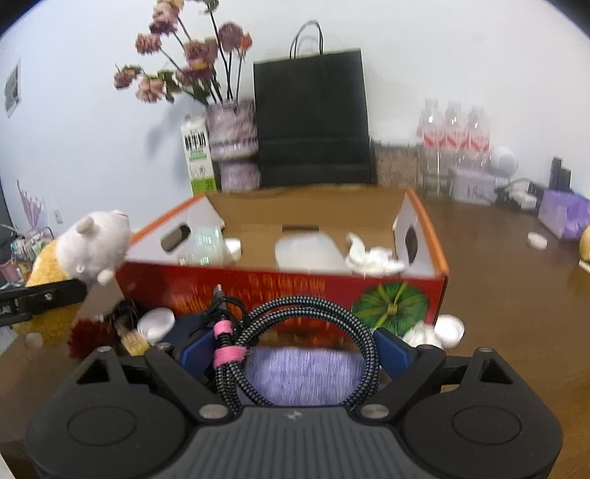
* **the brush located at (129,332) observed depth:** 9.5 inches
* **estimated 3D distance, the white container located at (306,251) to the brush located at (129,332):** 8.1 inches
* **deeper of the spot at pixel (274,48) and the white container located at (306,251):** the spot at pixel (274,48)
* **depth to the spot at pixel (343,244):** 14.9 inches
